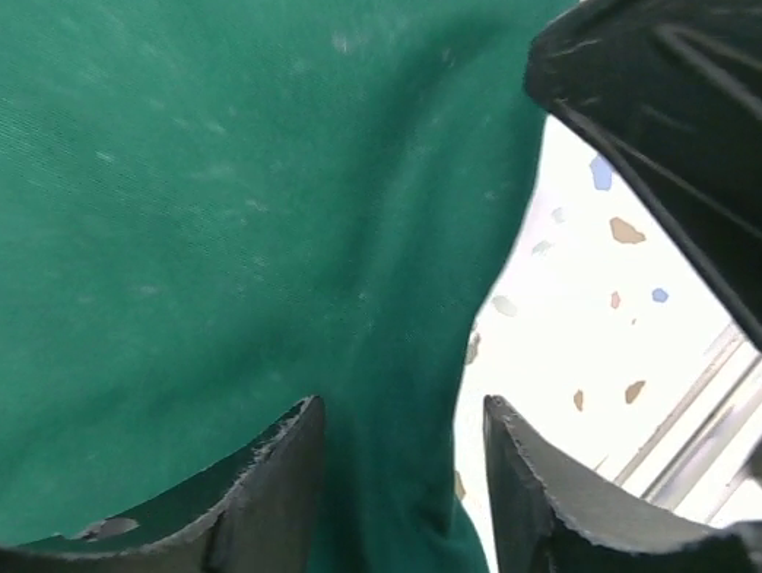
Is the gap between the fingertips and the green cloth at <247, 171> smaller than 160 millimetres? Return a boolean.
True
